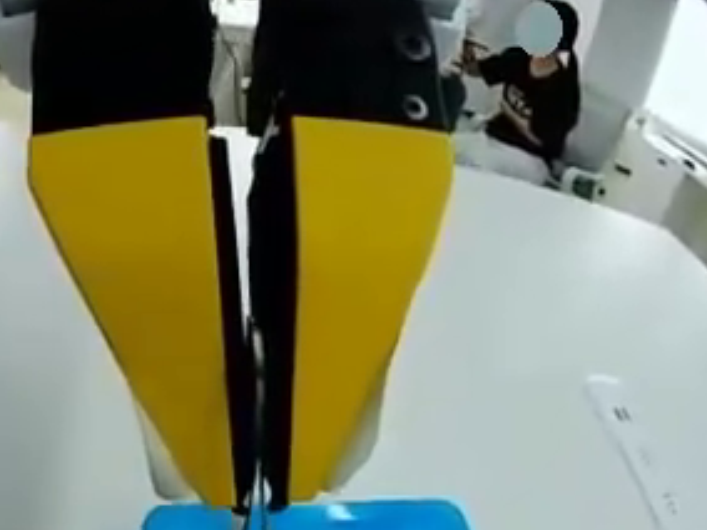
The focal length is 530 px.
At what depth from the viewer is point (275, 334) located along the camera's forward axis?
0.061m

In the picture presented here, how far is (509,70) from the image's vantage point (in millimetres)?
1960

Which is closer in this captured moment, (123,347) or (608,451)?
(123,347)

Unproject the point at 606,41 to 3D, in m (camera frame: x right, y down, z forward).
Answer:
(1.960, -1.779, 3.446)

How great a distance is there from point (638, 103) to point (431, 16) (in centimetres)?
459.8

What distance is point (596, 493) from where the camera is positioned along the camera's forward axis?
288mm

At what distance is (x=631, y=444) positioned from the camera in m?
0.338

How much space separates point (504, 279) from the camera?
0.490m

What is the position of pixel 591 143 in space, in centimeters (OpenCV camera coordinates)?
(103.9, -56.6, 210.0)

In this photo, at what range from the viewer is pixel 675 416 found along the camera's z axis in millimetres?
390

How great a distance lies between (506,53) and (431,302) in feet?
5.976

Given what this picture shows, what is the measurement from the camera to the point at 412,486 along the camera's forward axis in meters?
0.256

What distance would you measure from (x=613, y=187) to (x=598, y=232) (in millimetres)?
2753

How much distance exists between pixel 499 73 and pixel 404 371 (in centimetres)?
195.1

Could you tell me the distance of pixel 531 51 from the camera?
184.0 centimetres

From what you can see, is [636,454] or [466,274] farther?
[466,274]

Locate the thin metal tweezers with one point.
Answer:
[247, 518]

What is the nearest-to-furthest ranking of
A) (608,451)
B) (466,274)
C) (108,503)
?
(108,503), (608,451), (466,274)
